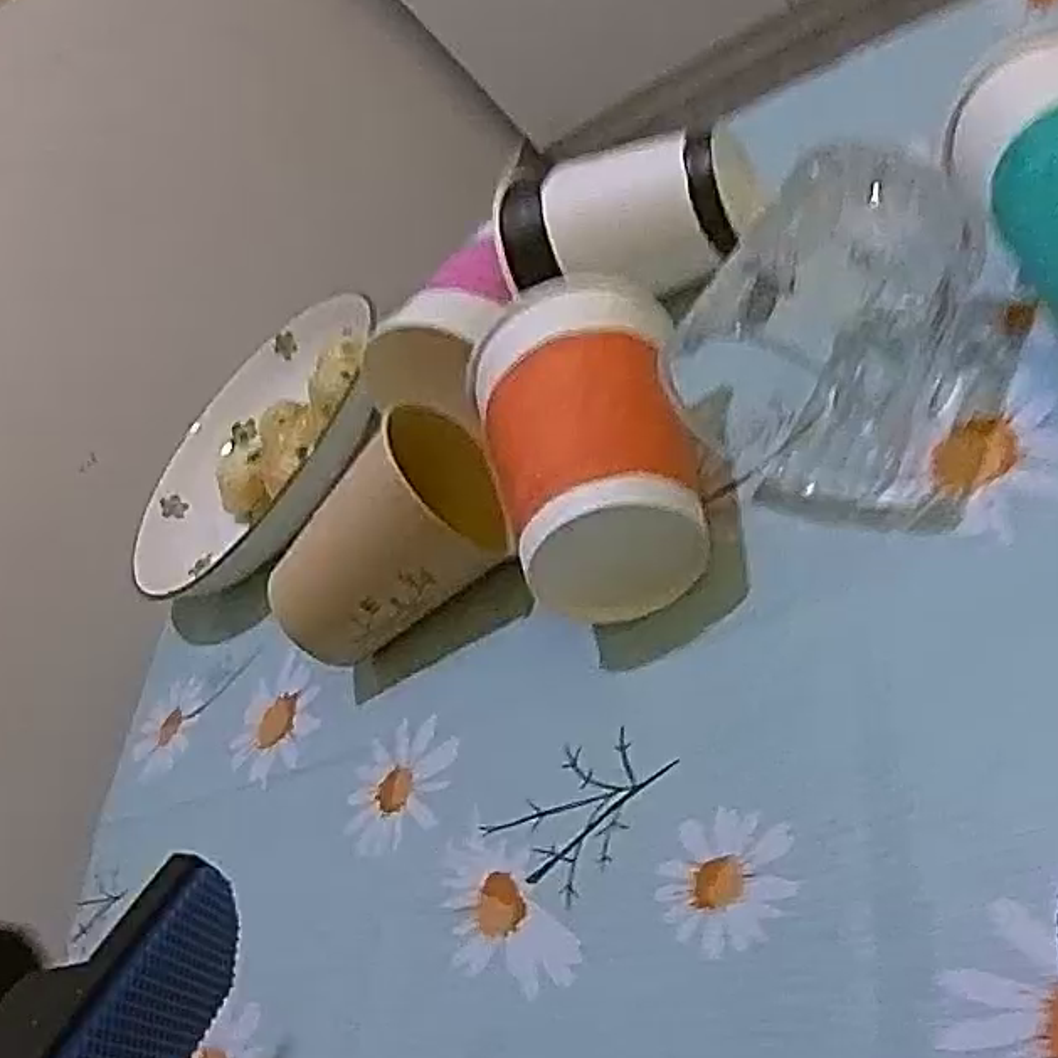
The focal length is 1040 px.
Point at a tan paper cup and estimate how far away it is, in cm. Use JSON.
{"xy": [404, 525], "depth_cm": 34.4}
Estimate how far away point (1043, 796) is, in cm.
21.4
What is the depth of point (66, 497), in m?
0.81
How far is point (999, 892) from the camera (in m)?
0.21
